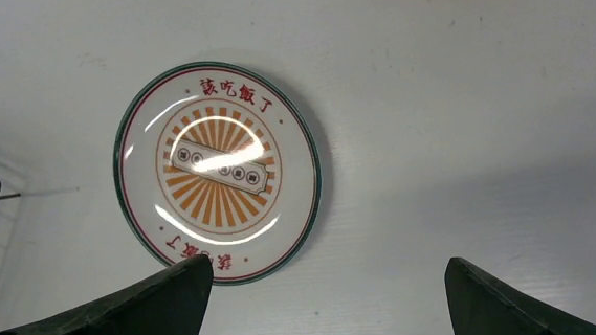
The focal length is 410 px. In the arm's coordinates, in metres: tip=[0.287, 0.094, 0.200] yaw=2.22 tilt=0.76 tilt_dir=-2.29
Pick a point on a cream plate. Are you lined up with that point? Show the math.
Cream plate: at (218, 174)
Going straight down, the gripper lands at: (381, 208)
Gap right in the picture ~ -0.135 m
Gap up in the picture ~ 0.027 m
Picture right, in the arm's axes = (cos(yaw), sin(yaw)) = (cos(2.22), sin(2.22)) = (-0.605, 0.797)
Picture up, in the arm's axes = (-sin(yaw), cos(yaw)) = (-0.797, -0.605)
Move = gap right * picture right + gap up * picture up = -0.135 * (-0.605, 0.797) + 0.027 * (-0.797, -0.605) = (0.060, -0.124) m
Goal = tip + move = (0.287, 0.094) + (0.060, -0.124) = (0.347, -0.030) m
Length of the move = sqrt(0.060**2 + (-0.124)**2) = 0.138 m
Lined up (within 0.02 m)? 0.138 >= 0.02, so no
